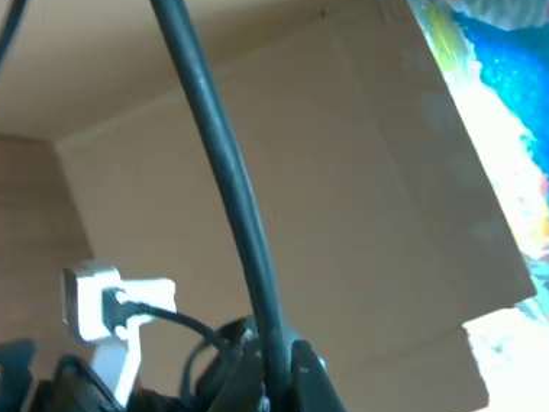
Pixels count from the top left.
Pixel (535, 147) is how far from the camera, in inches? 83.3 in.
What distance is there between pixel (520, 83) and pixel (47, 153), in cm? 202.2 cm.
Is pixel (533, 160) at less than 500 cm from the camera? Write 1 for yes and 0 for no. 1
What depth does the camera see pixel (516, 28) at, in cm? 211.2 cm.
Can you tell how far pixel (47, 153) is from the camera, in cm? 98.1 cm.
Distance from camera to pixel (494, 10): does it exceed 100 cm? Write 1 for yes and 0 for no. 1
